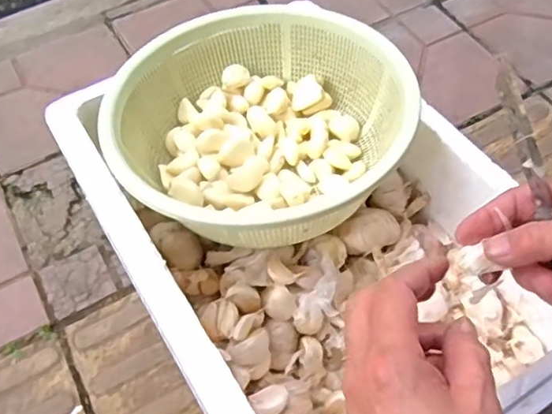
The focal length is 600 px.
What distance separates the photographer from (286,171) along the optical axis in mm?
542

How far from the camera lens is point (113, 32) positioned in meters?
1.241

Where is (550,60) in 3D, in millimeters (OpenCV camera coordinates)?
(527, -281, 1137)

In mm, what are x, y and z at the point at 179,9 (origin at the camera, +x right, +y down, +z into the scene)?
(-202, -413, 1267)

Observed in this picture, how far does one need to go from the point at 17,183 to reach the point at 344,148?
680 mm

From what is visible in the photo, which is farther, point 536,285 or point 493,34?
point 493,34

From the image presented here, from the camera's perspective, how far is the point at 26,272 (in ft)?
3.016

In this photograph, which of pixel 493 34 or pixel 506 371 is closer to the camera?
pixel 506 371

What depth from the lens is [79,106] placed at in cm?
54.6

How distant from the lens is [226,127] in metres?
0.566

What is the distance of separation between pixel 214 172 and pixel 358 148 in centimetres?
13.6

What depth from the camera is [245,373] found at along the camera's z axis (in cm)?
48.0

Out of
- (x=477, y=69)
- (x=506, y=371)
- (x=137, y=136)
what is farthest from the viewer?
(x=477, y=69)

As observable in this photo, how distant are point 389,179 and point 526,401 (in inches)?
9.60

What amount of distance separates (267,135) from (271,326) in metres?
0.180

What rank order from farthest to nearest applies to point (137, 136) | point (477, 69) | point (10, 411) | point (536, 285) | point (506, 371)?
point (477, 69)
point (10, 411)
point (137, 136)
point (506, 371)
point (536, 285)

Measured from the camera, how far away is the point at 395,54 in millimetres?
516

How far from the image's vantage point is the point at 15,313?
888 millimetres

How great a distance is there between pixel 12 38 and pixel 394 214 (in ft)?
3.258

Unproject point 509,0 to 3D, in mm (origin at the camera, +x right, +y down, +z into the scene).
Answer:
(489, -432, 1241)

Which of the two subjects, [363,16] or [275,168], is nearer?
[275,168]

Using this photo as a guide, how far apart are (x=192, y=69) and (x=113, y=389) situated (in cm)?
46.3

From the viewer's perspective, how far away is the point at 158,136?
1.884 feet
